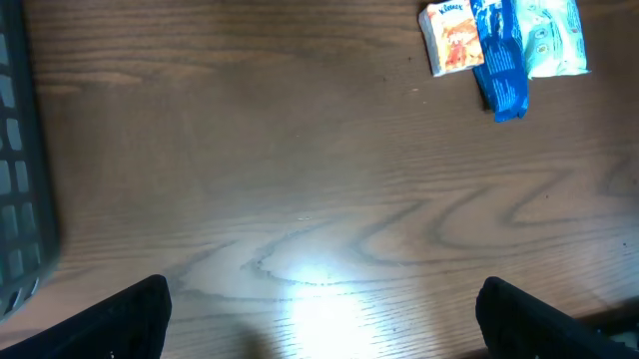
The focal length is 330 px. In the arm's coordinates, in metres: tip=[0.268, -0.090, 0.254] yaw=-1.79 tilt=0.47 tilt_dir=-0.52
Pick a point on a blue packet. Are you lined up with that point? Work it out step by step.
Blue packet: at (500, 75)
Where the gripper would land: (284, 207)
Gap right in the picture ≈ 0.241 m
Gap up in the picture ≈ 0.151 m
Picture right, in the arm's axes = (cos(yaw), sin(yaw)) = (cos(-1.79), sin(-1.79)) = (-0.217, -0.976)
Picture up, in the arm's axes = (-sin(yaw), cos(yaw)) = (0.976, -0.217)
Move = gap right * picture right + gap up * picture up = 0.241 * (-0.217, -0.976) + 0.151 * (0.976, -0.217) = (0.095, -0.268) m
Target = tip + move = (0.268, -0.090) + (0.095, -0.268) = (0.363, -0.358) m
Distance to move = sqrt(0.095^2 + (-0.268)^2) = 0.284 m
Lined up (within 0.02 m)? 0.284 >= 0.02, so no
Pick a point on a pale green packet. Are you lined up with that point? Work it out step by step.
Pale green packet: at (549, 20)
Where the gripper would land: (284, 207)
Gap right in the picture ≈ 0.303 m
Gap up in the picture ≈ 0.219 m
Picture right, in the arm's axes = (cos(yaw), sin(yaw)) = (cos(-1.79), sin(-1.79)) = (-0.217, -0.976)
Picture up, in the arm's axes = (-sin(yaw), cos(yaw)) = (0.976, -0.217)
Move = gap right * picture right + gap up * picture up = 0.303 * (-0.217, -0.976) + 0.219 * (0.976, -0.217) = (0.148, -0.343) m
Target = tip + move = (0.268, -0.090) + (0.148, -0.343) = (0.416, -0.433) m
Distance to move = sqrt(0.148^2 + (-0.343)^2) = 0.374 m
Lined up (within 0.02 m)? 0.374 >= 0.02, so no
